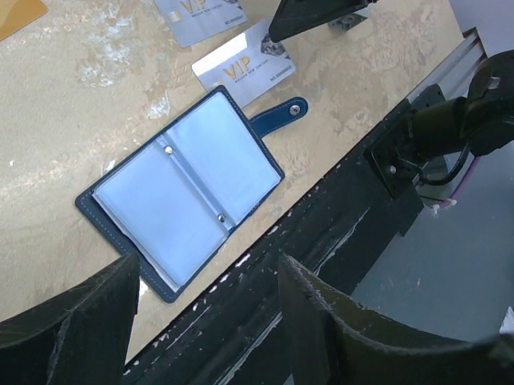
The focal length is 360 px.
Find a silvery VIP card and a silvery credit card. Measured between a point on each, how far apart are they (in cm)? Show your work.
Silvery VIP card: pixel (198, 8), depth ≈ 31.2 cm
Silvery credit card: pixel (251, 63), depth ≈ 33.7 cm
Gap in the image plane ≈ 6.2 cm
Depth gap = 33.7 - 31.2 = 2.5 cm
Distance = √(gap in the image plane² + depth gap²) = √(6.2² + 2.5²) = 6.7 cm
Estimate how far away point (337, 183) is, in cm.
37.8
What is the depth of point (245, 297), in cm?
30.3
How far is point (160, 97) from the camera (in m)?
0.284
